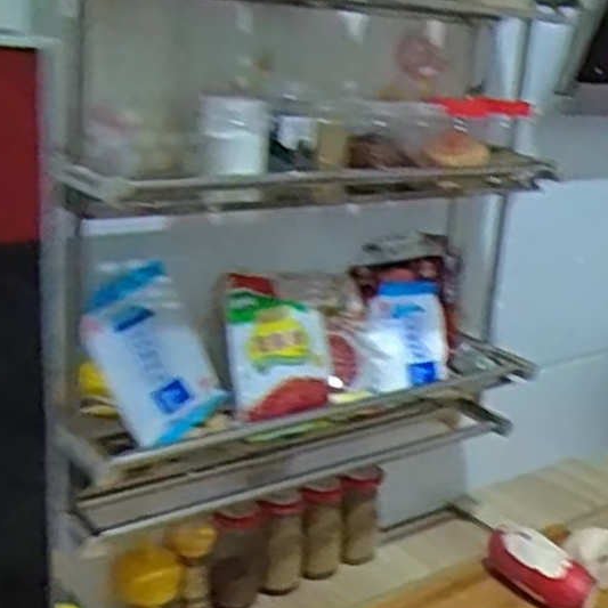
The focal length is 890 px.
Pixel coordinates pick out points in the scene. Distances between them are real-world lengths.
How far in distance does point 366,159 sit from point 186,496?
1.290 feet

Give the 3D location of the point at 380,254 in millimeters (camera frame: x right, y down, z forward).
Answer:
(92, -59, 1062)

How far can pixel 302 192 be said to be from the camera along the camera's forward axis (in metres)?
0.882

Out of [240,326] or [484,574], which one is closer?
[240,326]

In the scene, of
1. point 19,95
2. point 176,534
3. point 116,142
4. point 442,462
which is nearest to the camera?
point 19,95

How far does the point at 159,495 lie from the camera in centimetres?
88.9

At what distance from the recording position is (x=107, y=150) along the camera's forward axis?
0.855 m

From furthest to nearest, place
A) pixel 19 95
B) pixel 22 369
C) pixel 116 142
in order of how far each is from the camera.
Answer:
pixel 116 142, pixel 22 369, pixel 19 95

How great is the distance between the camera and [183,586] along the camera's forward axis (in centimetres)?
98.8

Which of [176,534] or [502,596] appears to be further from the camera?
[502,596]

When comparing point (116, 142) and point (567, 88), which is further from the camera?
point (567, 88)

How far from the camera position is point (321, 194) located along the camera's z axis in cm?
89.9

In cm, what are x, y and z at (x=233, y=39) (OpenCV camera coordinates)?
(-6.9, -26.2, 88.4)

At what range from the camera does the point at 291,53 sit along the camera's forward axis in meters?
0.959

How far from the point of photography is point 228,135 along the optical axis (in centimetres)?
80.6

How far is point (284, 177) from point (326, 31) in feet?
0.743

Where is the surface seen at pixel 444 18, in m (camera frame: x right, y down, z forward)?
(0.161, -0.327, 1.011)

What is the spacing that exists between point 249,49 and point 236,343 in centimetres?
29.8

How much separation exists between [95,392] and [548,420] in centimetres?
108.4

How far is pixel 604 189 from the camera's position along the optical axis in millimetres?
1528

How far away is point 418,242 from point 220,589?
464 mm

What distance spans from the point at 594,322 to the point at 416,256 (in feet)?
2.319

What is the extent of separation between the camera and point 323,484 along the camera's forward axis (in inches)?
40.30
